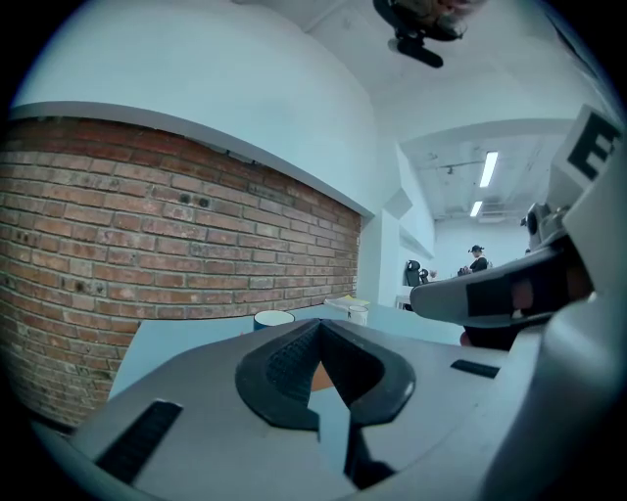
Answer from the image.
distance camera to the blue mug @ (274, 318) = 252 mm.
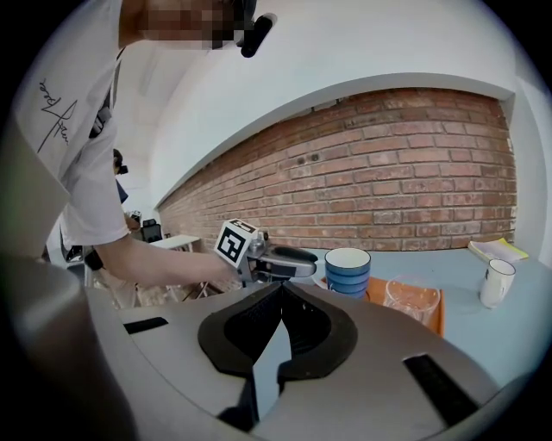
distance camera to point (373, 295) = 197 mm.
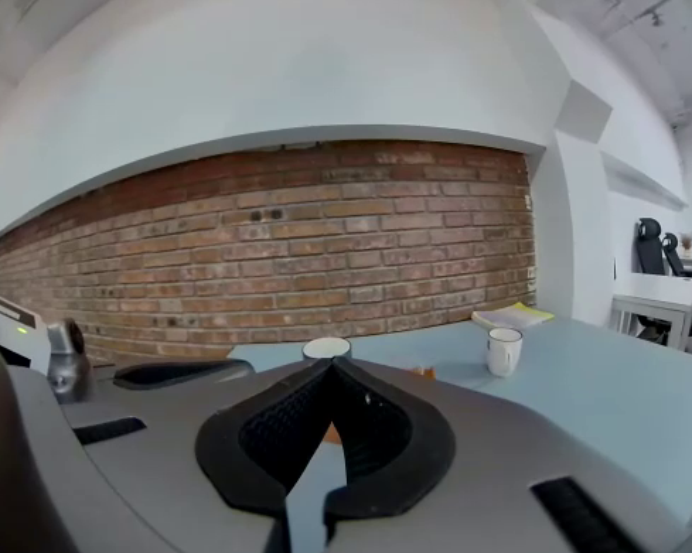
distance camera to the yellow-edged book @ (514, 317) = 667 mm.
